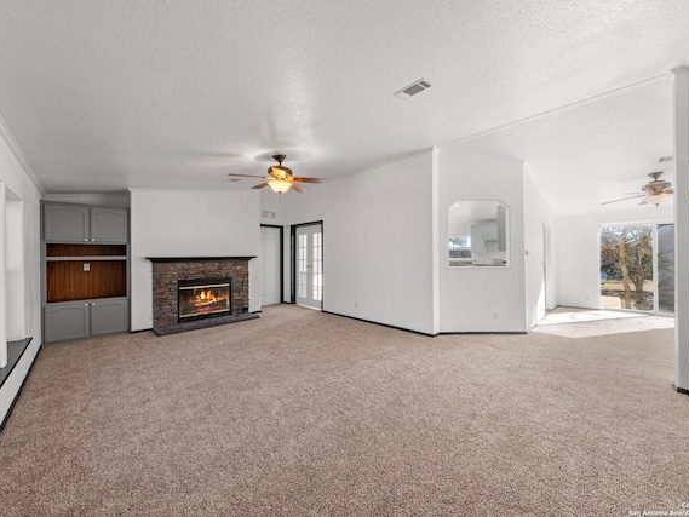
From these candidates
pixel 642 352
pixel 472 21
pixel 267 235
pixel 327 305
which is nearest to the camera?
pixel 472 21

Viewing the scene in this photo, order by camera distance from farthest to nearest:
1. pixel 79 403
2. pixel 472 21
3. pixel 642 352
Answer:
pixel 642 352
pixel 79 403
pixel 472 21

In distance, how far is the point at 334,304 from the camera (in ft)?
22.5

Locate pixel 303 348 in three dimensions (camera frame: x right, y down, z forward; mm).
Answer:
(-550, 1197, 4497)

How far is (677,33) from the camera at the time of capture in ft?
7.53

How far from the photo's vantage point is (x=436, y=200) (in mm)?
5002

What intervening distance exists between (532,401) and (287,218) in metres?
6.71

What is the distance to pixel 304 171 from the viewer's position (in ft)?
18.7

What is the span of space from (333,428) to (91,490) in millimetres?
1410

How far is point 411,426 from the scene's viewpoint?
241 cm

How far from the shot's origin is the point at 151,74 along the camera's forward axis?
8.27 feet

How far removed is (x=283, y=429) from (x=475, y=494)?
129 cm

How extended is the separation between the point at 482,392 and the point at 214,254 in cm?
552

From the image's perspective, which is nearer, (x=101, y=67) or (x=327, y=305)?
(x=101, y=67)

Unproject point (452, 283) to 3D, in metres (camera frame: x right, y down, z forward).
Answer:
(1.63, 0.39, 5.08)

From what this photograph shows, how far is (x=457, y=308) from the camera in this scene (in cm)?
510

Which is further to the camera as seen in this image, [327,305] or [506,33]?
[327,305]

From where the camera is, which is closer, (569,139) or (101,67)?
(101,67)

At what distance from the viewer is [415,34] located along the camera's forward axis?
86.0 inches

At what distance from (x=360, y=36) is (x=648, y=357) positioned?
4.74 meters

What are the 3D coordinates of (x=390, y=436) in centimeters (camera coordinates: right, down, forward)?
(31, 121, 228)

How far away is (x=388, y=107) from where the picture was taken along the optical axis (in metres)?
3.26

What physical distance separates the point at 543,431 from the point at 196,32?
3461mm
